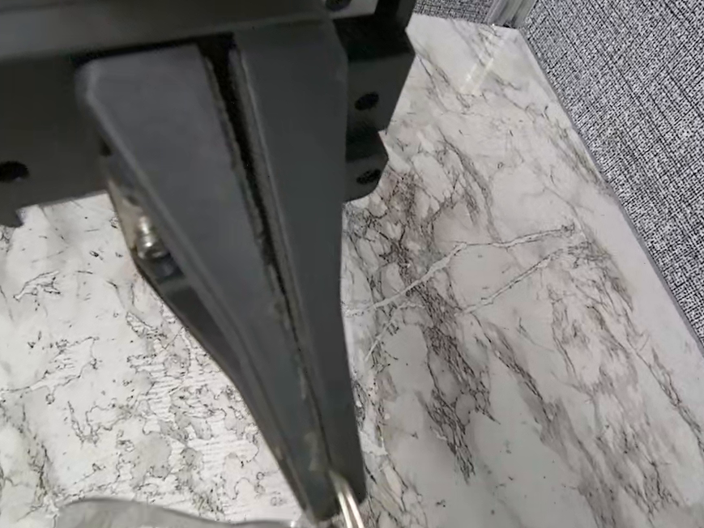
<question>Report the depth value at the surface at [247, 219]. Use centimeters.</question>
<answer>9.4</answer>
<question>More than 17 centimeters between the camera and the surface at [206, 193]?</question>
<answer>no</answer>
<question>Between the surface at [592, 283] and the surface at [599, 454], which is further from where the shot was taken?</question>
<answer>surface at [592, 283]</answer>
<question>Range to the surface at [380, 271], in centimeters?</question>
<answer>48.4</answer>
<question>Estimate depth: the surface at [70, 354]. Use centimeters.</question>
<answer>36.8</answer>
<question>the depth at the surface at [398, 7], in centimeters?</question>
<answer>12.7</answer>
